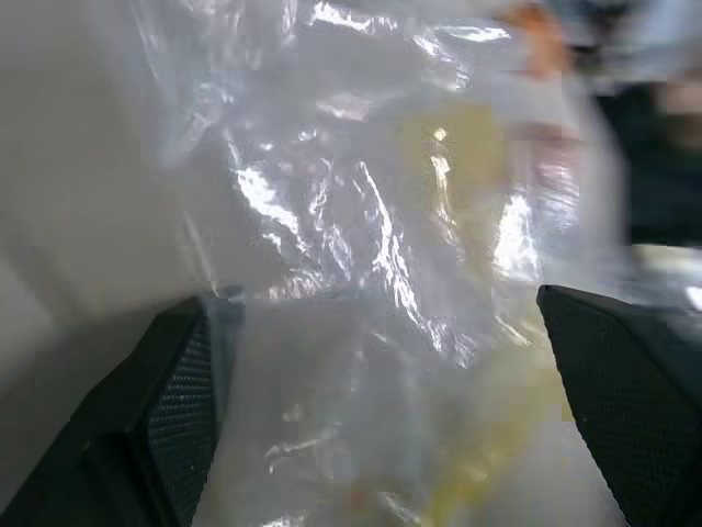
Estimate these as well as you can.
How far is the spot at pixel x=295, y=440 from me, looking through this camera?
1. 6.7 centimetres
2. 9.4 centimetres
2
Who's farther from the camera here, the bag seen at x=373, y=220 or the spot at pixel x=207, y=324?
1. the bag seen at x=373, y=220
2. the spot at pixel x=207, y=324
1
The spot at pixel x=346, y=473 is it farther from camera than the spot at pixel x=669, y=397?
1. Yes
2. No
1
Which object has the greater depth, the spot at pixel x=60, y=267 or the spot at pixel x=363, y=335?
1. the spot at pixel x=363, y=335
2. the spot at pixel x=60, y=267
1
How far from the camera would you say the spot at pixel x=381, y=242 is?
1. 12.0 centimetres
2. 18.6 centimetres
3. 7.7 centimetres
1
